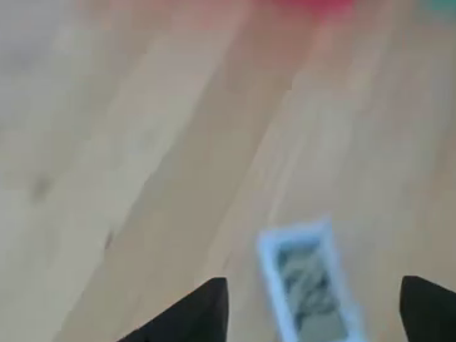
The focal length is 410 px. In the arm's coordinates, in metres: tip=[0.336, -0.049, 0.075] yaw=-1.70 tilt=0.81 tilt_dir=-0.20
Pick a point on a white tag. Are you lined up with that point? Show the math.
White tag: pixel (310, 295)
Spot straight below the gripper: (286, 339)
Error right in the picture ≈ 0.011 m
Error up in the picture ≈ 0.020 m
Picture right, in the arm's axes = (cos(yaw), sin(yaw)) = (cos(-1.70), sin(-1.70)) = (-0.129, -0.992)
Picture up, in the arm's axes = (-sin(yaw), cos(yaw)) = (0.992, -0.129)
Move = error right × picture right + error up × picture up = 0.011 × (-0.129, -0.992) + 0.020 × (0.992, -0.129) = (0.018, -0.013) m
New position = tip + move = (0.336, -0.049) + (0.018, -0.013) = (0.354, -0.062) m
Length of the move = √(0.018² + (-0.013)²) = 0.022 m
Lined up (within 0.02 m)? 0.022 ≥ 0.02, so no
